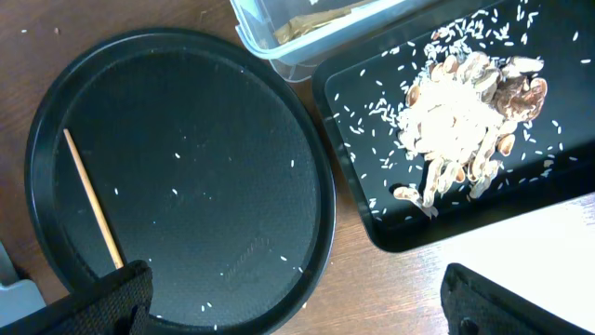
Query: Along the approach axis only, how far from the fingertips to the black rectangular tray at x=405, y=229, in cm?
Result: Estimated 17.9cm.
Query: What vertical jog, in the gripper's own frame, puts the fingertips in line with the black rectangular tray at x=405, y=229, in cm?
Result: Shift 11.2cm down.
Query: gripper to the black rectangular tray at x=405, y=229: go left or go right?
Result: For the black rectangular tray at x=405, y=229, it's right.
